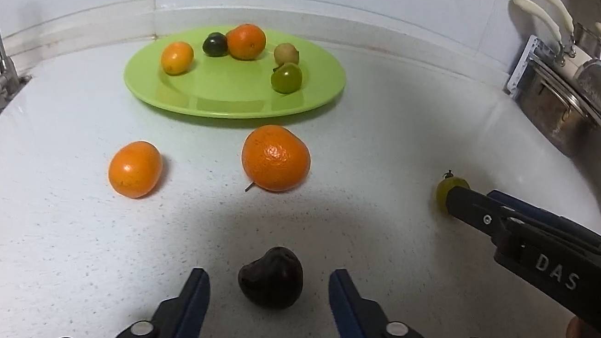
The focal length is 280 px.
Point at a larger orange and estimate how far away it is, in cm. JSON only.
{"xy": [276, 157], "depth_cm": 14.9}
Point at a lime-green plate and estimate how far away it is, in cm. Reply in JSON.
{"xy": [225, 102], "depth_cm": 21.6}
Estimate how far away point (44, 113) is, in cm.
20.8
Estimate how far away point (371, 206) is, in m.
0.174
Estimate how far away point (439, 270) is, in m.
0.148
